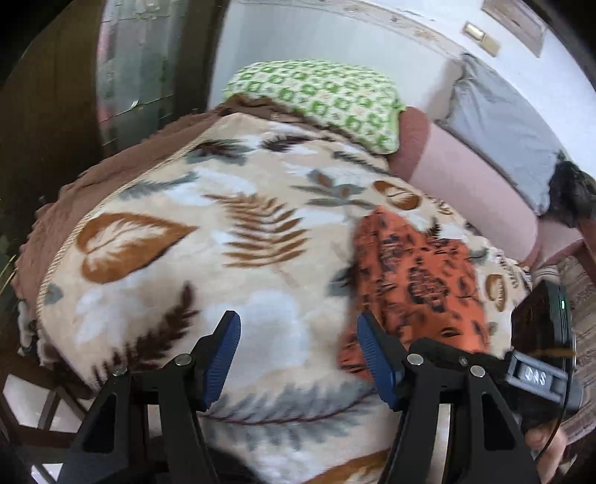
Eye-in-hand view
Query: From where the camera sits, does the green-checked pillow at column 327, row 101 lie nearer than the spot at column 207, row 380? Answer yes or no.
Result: No
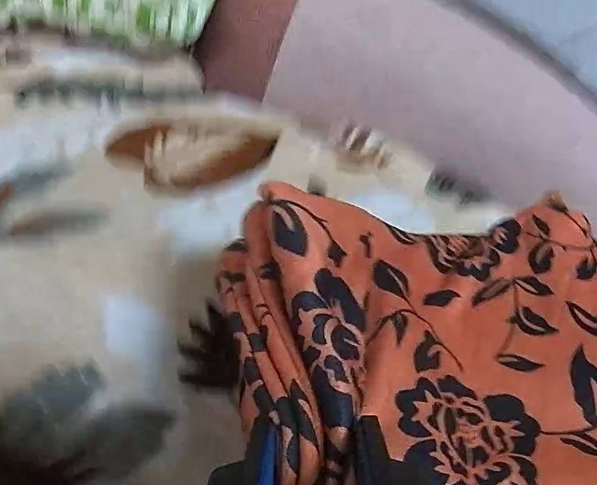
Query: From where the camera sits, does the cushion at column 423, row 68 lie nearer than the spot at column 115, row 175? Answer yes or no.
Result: No
